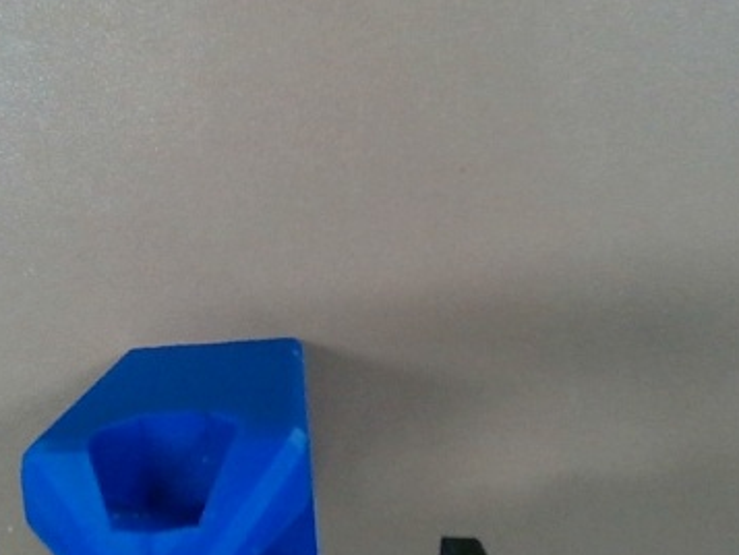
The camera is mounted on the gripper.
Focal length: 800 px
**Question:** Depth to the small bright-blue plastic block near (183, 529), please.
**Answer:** 11.7 centimetres

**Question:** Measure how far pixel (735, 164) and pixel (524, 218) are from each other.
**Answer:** 5.3 centimetres

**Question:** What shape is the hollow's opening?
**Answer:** Angular, roughly a trapezoid

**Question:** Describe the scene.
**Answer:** A bright blue, angular object with a hollow in it sits at the lower left, against a plain grey-brown surface. A small bit of something black shows at the bottom edge, and soft shadows fall across the right side.

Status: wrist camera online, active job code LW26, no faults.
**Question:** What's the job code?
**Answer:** LW26

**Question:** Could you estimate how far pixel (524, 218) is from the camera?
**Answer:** 20.1 centimetres

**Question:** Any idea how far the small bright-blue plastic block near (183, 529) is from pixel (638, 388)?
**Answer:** 13.2 centimetres

